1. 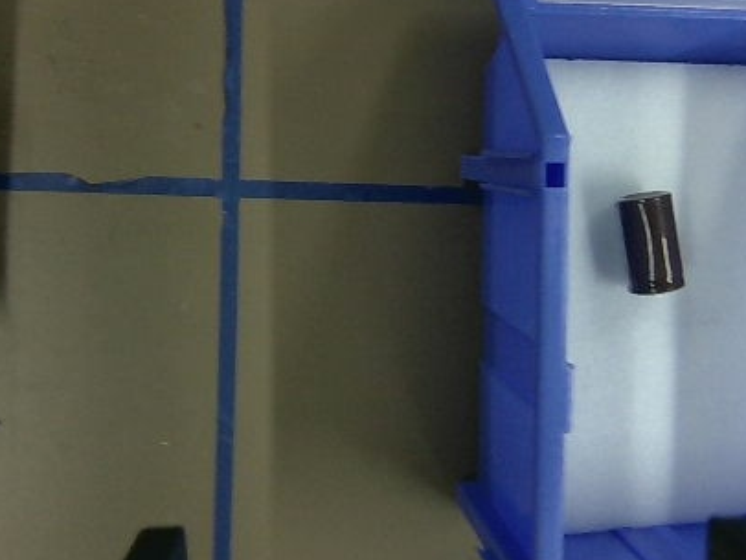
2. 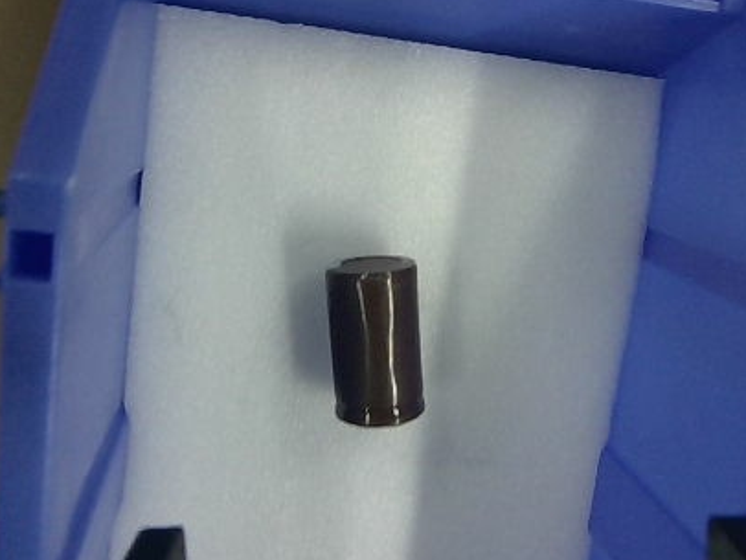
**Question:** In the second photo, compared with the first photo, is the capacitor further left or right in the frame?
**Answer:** Left.

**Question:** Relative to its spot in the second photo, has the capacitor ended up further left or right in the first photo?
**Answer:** Right.

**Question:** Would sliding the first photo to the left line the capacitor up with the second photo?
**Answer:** Yes.

